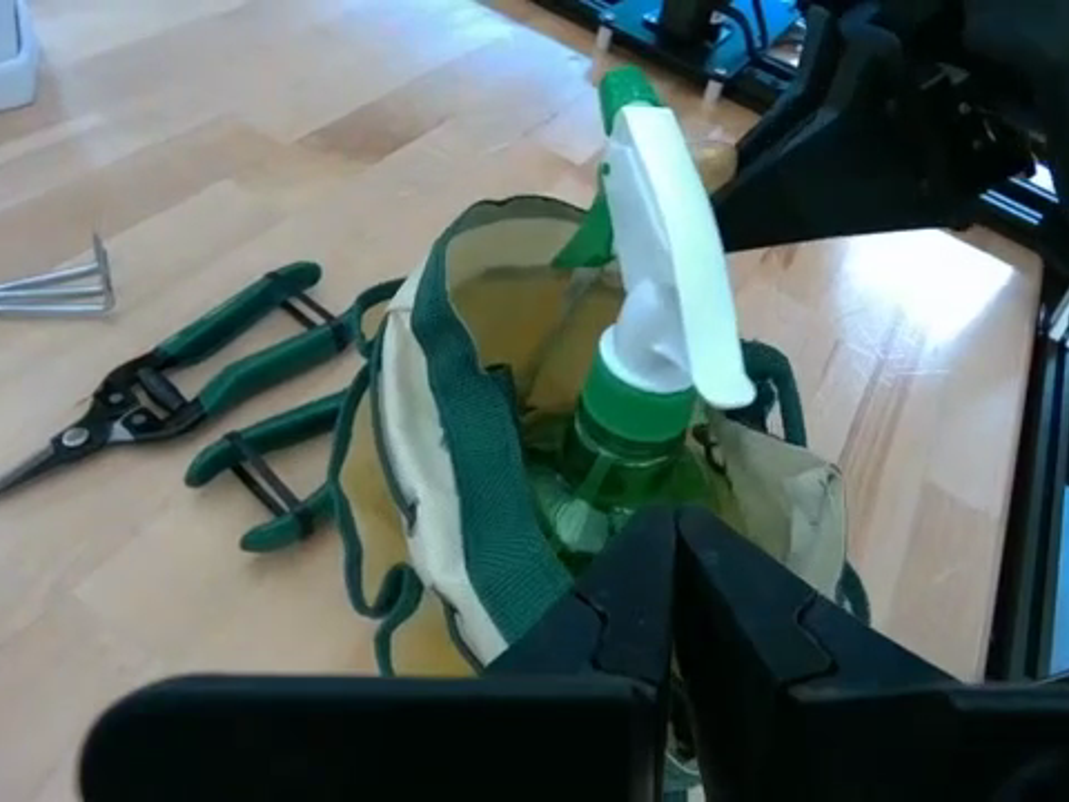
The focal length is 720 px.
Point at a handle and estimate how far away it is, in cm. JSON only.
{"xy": [203, 337], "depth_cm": 32.7}
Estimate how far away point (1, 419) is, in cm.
29.0
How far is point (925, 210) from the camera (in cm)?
20.5
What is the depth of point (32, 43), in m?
0.41
